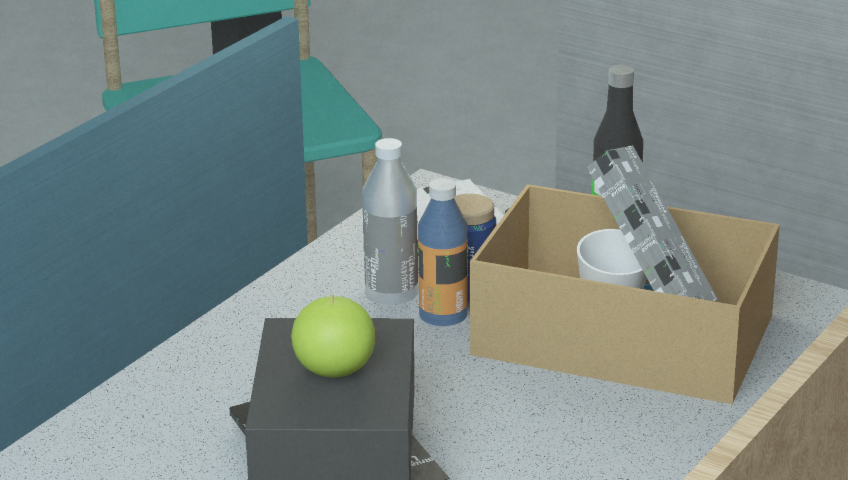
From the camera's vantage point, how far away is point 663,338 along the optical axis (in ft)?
7.114

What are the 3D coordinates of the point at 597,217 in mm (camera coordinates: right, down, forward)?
(203, -26, 2358)

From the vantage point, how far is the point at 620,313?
7.131 ft

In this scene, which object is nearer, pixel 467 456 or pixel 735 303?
pixel 467 456

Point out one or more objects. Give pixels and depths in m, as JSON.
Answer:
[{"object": "bottle", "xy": [443, 257], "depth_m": 2.284}]

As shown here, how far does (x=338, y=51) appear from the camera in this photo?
5.194 m

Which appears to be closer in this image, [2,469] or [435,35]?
[2,469]

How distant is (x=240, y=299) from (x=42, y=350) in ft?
0.853

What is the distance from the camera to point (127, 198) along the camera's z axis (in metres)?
2.508

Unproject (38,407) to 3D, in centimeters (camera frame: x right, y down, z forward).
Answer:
(-47.1, 20.4, 246.6)

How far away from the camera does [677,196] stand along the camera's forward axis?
144.92 inches

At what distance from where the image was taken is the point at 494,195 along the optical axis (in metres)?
2.617

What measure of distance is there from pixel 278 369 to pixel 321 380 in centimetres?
4.9

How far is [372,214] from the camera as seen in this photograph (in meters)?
2.322

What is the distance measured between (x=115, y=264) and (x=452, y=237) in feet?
1.595

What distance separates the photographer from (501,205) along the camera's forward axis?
8.504ft

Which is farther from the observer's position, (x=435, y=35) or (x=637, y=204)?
(x=435, y=35)

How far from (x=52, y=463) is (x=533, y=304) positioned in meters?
0.542
